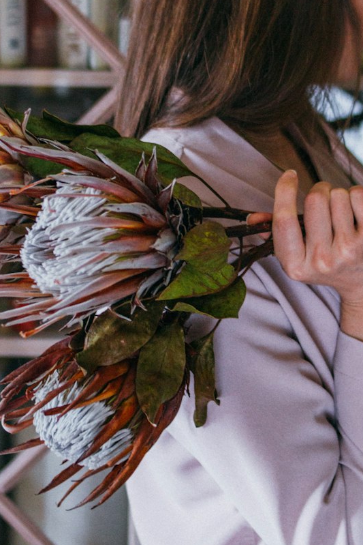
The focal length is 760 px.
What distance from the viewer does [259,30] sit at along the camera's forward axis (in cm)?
58

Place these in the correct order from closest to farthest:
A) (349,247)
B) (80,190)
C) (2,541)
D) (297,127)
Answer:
(80,190) → (349,247) → (297,127) → (2,541)

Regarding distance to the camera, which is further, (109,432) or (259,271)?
(259,271)

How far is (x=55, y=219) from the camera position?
38cm

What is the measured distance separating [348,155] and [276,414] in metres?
0.35

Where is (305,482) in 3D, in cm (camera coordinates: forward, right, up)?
(54, 8, -14)

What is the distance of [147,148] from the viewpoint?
1.45 feet

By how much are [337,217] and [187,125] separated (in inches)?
7.3

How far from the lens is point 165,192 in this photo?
0.40 meters

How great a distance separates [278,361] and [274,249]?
0.11 meters

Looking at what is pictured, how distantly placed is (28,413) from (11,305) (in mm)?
584

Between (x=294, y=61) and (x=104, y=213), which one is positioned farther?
(x=294, y=61)

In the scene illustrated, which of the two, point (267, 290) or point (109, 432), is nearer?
point (109, 432)

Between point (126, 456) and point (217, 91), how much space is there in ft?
0.96

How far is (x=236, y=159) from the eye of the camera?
60 centimetres

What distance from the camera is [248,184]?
1.93ft

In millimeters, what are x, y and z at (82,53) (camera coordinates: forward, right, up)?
(956, -126, 279)

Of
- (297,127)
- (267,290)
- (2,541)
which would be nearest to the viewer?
(267,290)

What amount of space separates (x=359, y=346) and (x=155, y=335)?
0.61 ft

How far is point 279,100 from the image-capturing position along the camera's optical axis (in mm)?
622

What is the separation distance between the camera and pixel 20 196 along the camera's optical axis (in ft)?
1.33

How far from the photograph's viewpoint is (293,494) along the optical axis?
1.74 ft

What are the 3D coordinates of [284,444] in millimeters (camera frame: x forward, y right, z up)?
(534, 70, -116)
